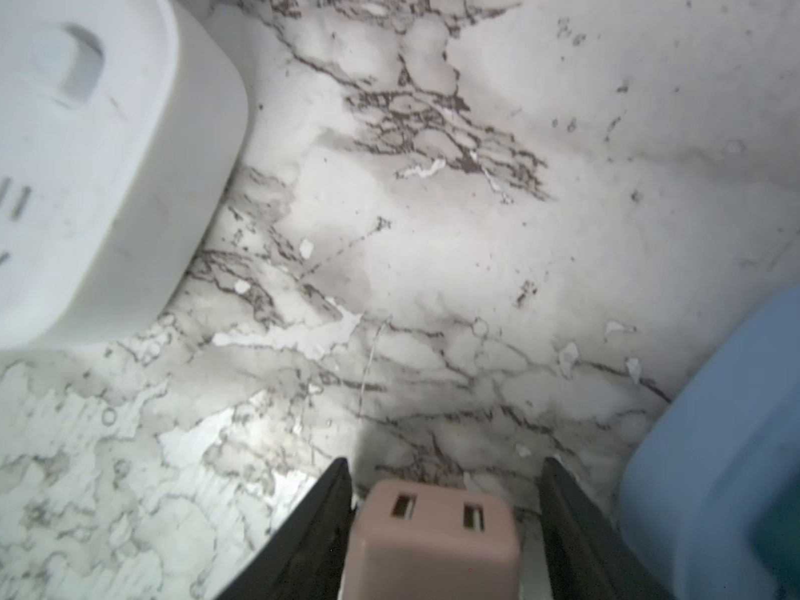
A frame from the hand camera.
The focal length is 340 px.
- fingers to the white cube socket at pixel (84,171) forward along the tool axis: 2.3 cm
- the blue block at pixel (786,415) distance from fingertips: 7.8 cm
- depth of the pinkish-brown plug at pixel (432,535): 7.4 cm
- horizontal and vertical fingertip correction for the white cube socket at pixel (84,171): 8.5 cm left; 7.5 cm up
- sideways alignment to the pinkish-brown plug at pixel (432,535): 0.2 cm left
